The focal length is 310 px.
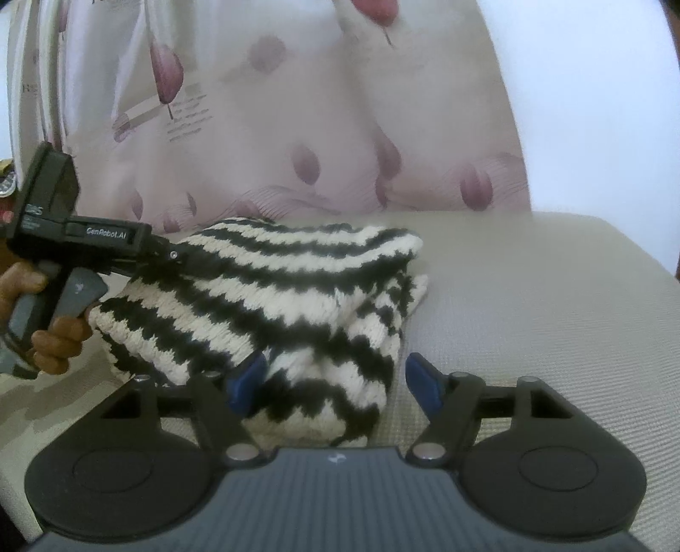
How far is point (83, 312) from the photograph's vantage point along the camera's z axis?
20.4cm

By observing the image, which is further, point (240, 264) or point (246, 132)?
point (246, 132)

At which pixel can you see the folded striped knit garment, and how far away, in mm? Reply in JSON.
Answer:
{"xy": [272, 297], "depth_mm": 163}

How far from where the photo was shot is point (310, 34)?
440mm

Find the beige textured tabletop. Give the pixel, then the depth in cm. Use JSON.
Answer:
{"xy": [531, 305], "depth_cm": 22.4}

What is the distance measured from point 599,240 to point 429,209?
0.294m

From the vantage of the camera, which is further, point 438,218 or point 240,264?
point 438,218

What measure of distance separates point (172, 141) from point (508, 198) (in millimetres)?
663

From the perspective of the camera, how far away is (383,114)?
45.7cm

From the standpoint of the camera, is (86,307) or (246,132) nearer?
(86,307)

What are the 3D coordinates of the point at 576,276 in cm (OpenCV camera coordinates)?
(23.9, -0.7, 25.2)

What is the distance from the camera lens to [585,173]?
1.345 ft

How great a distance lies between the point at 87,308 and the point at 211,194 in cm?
47.9

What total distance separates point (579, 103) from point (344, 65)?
1.373 ft

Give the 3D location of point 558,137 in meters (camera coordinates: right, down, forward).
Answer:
(0.379, -0.248, 0.404)

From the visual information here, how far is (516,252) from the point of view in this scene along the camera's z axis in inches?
12.89

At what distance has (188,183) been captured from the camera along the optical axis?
24.79 inches

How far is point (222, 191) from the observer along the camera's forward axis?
24.57 inches

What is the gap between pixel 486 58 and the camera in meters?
0.375
